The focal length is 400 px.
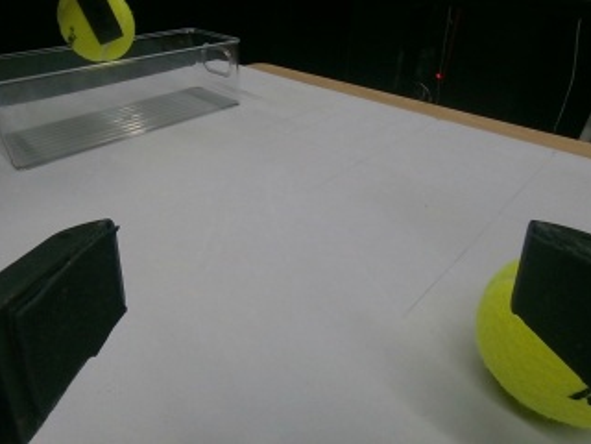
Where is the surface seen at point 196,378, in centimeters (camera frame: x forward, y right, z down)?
(17.7, -4.4, 6.9)

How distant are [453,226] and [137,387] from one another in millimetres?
216

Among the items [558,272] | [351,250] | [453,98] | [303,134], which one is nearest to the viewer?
[558,272]

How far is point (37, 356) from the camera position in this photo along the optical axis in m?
0.059

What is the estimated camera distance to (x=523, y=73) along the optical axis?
4.731 ft

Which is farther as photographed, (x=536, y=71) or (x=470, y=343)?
(x=536, y=71)

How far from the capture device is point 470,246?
0.259m

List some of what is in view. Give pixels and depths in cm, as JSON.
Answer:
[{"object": "held ball", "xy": [76, 37], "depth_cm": 35.3}, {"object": "bin", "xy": [122, 102], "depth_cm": 37.2}]

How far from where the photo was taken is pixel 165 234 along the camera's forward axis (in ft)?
0.866

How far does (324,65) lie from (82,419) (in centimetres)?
137.6

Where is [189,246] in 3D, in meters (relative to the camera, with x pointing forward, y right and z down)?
(0.253, -0.068, 0.016)

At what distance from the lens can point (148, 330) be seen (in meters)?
0.198

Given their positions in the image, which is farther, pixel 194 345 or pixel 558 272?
pixel 194 345

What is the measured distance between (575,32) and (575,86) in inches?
6.42

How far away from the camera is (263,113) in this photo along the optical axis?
0.452m

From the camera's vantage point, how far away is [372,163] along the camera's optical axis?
0.354 meters

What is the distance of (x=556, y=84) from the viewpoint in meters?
1.360

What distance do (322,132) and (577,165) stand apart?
0.754 ft
